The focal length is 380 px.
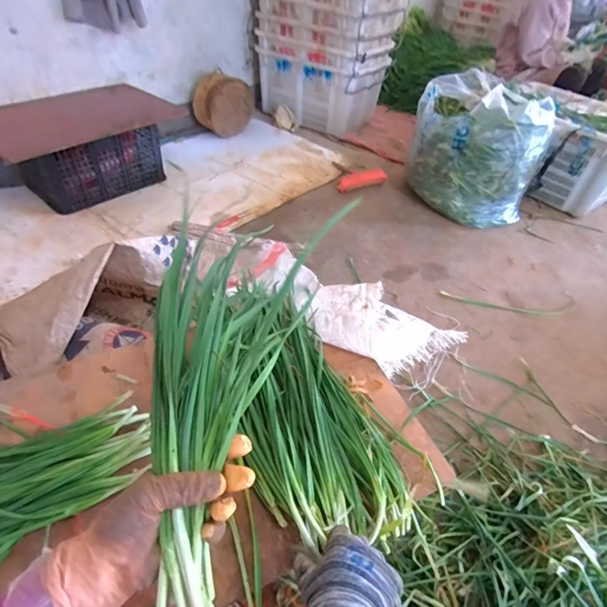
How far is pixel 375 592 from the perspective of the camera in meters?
0.352

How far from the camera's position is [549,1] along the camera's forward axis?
2.007m

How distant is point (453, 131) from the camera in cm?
146.1

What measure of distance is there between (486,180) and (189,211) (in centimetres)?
122.0

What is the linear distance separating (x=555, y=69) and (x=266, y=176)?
68.27 inches

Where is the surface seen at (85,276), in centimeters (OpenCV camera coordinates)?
(-53.1, -6.5, 93.2)

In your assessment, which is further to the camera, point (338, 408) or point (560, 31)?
point (560, 31)

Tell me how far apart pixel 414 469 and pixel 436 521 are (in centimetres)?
35.7

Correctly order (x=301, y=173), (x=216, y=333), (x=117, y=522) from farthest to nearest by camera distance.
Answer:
1. (x=301, y=173)
2. (x=216, y=333)
3. (x=117, y=522)

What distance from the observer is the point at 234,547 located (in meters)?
0.450

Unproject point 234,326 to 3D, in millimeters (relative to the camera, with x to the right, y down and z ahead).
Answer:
(-77, 26, 431)

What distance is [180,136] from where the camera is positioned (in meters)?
2.375

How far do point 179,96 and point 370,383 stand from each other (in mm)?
2409

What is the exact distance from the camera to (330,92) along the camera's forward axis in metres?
2.204

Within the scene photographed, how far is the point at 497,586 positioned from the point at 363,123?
8.111ft

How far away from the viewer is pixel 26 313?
1.009 m

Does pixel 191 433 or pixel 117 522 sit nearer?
pixel 117 522

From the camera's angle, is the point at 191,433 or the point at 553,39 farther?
the point at 553,39

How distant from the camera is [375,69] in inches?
86.89

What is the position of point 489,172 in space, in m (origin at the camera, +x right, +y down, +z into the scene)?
(0.740, -0.523, 1.526)

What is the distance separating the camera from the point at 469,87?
170.1 centimetres

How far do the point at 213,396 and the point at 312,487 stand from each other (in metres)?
0.205

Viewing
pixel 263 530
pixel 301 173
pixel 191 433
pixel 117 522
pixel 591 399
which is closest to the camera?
pixel 117 522
